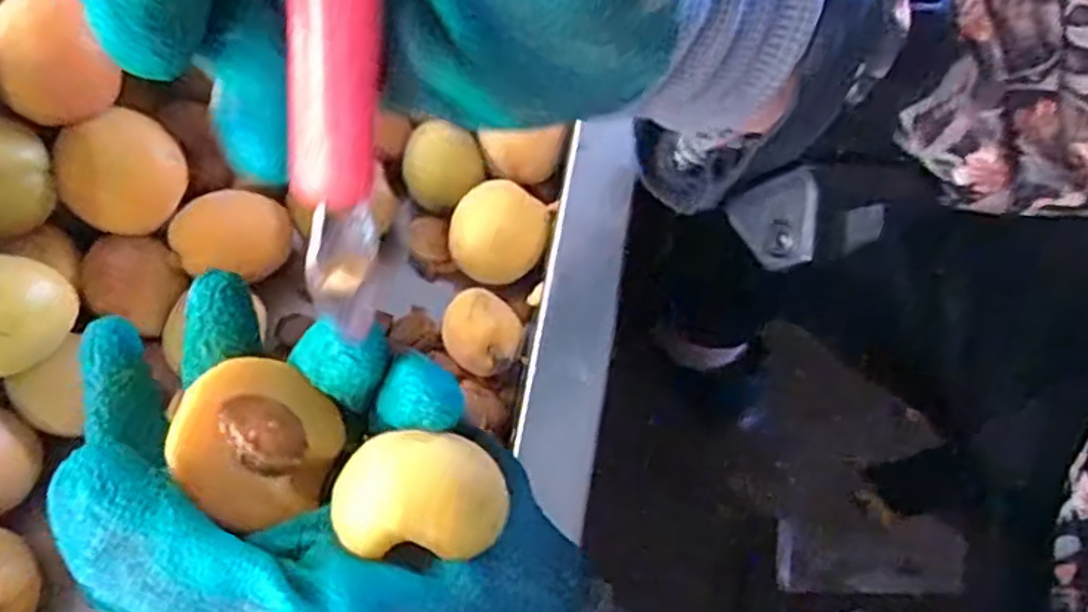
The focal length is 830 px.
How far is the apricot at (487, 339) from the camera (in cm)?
32.0
